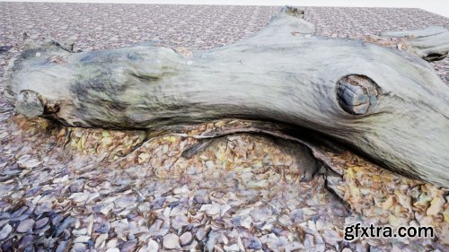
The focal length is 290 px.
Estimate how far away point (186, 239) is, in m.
2.135
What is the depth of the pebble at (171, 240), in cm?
211.3
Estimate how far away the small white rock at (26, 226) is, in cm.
222.1
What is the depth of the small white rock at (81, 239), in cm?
211.9
